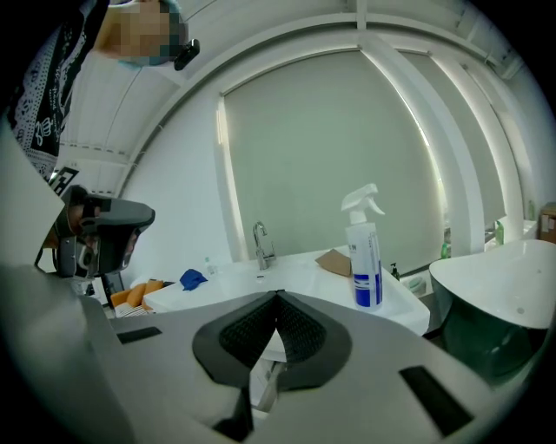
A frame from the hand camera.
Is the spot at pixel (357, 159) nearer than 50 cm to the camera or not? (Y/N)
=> N
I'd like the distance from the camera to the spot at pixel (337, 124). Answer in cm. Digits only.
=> 73.0
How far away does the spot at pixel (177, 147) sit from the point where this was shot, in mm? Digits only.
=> 1050
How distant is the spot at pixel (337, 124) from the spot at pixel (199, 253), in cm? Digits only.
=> 144.1
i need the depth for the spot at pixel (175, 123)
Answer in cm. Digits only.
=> 108.9
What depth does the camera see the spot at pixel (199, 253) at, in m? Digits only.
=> 0.958
